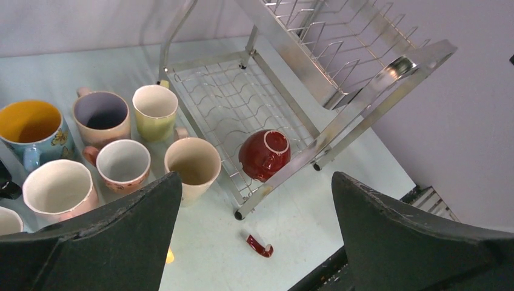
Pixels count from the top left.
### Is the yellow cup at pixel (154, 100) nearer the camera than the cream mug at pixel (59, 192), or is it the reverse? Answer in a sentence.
Between the yellow cup at pixel (154, 100) and the cream mug at pixel (59, 192), the one that comes first in depth is the cream mug.

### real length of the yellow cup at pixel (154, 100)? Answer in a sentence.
The longest visible dimension of the yellow cup at pixel (154, 100) is 4.5 inches.

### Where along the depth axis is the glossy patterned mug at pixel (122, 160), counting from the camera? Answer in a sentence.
The camera sees the glossy patterned mug at pixel (122, 160) at a depth of 18.9 inches.

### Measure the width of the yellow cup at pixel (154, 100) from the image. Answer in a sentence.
The real-world width of the yellow cup at pixel (154, 100) is close to 3.0 inches.

